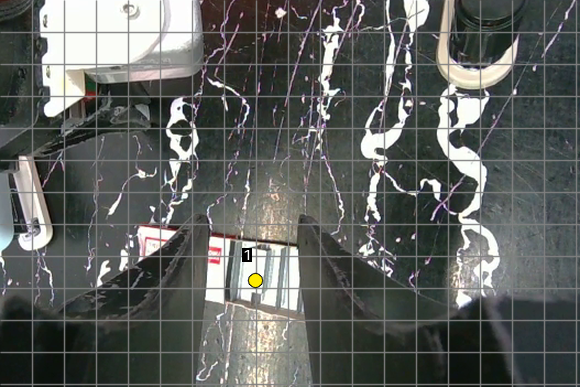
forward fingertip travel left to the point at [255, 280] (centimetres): 3
